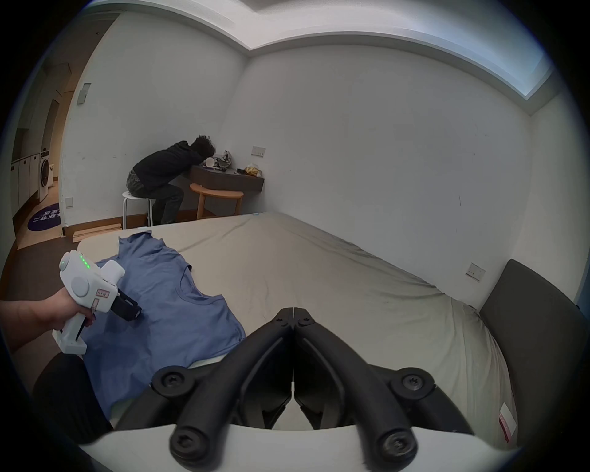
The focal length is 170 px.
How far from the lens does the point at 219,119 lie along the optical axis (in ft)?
5.769

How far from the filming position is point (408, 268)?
111.3cm

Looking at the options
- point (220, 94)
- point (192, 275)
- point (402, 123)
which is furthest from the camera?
point (220, 94)

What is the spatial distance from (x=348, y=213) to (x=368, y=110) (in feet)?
2.779

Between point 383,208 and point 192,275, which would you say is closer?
point 192,275

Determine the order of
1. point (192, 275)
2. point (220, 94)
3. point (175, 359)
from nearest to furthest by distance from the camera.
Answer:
point (175, 359)
point (192, 275)
point (220, 94)

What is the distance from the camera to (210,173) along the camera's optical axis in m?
1.152

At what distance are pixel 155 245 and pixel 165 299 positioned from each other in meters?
0.287

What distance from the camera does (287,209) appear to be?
155.5 centimetres

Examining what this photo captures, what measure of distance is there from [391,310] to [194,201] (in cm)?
233.3

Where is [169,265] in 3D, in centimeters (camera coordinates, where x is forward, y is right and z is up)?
(50.2, -43.7, -10.1)

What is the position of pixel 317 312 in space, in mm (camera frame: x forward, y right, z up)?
(535, 73, -252)

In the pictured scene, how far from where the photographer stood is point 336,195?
130.7 cm

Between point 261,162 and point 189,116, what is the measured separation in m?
1.088

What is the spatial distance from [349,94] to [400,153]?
25.48 inches

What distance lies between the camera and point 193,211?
204.0 centimetres

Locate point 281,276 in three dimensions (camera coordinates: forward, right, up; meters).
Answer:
(0.671, -0.056, -0.158)

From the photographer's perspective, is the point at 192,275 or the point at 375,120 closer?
the point at 192,275

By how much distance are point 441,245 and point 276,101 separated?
1925 mm

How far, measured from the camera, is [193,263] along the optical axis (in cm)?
56.4

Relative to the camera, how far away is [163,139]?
134.5cm

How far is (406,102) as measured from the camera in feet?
2.884

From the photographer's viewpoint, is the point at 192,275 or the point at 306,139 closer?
the point at 192,275
